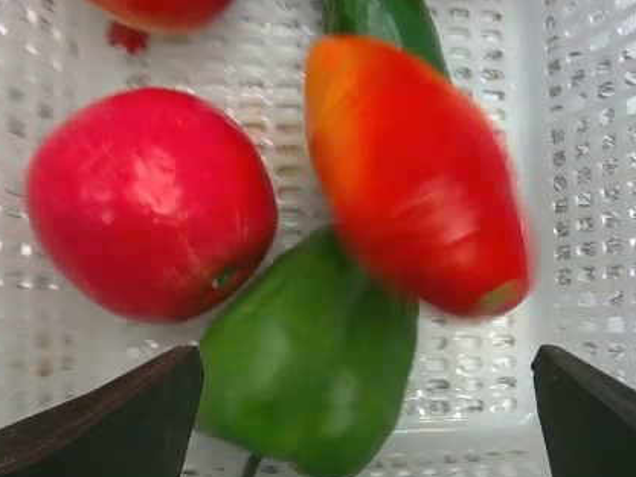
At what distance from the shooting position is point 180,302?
0.635 ft

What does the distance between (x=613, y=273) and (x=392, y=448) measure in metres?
0.119

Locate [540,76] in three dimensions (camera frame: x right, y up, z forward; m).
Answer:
(0.102, 0.074, 0.273)

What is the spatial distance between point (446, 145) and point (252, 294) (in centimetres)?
8.0

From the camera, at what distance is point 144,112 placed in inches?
7.54

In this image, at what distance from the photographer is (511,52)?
28.3cm

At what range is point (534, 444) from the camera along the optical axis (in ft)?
0.849

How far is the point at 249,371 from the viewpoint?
0.614 ft

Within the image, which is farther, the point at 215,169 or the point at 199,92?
the point at 199,92

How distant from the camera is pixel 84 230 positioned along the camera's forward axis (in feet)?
0.607

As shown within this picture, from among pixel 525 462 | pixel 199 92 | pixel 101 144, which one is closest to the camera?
pixel 101 144

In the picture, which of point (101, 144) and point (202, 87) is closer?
point (101, 144)

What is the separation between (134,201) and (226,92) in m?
0.104

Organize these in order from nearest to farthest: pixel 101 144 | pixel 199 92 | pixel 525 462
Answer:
pixel 101 144, pixel 525 462, pixel 199 92

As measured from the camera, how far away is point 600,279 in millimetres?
234

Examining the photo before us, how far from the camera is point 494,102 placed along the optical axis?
28.0 centimetres

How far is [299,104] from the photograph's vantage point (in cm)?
27.3

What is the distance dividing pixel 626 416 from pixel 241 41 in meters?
0.233

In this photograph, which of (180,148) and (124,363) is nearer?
(180,148)

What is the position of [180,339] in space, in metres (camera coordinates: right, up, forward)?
(-0.057, -0.043, 0.256)

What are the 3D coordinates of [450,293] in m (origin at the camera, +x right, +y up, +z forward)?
(0.037, -0.015, 0.164)

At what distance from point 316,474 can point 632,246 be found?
0.144 m

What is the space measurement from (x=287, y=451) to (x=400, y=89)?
116 millimetres
